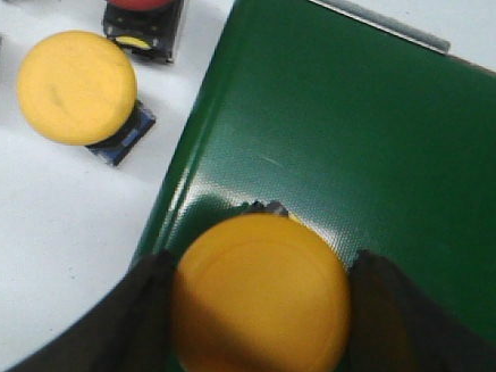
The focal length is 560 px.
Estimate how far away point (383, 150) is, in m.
0.20
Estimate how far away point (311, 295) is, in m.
0.12
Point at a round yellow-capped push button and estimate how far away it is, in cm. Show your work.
Position in the image: (75, 83)
Edges: (17, 88), (135, 88)
Apparent size = 135 - 17 = 118 px
Physical size ≈ 3.7 cm
Distance = focal length · physical size / apparent size = 560 · 3.7 / 118 = 17.6 cm
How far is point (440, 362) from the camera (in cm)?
7.9
